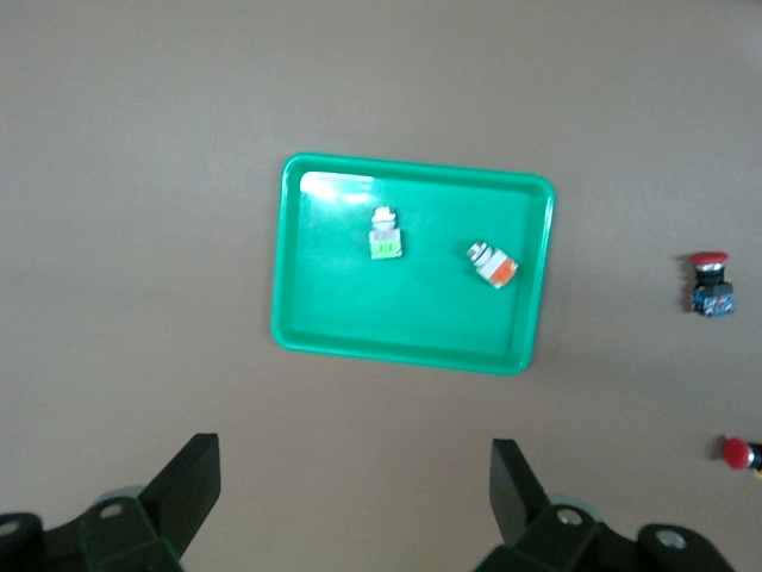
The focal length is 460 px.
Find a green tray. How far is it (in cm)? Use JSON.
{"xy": [419, 309], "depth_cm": 61.3}
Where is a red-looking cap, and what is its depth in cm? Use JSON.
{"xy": [736, 452], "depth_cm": 59.8}
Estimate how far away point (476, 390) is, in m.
0.626
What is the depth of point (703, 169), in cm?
56.6
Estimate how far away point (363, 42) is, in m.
0.566
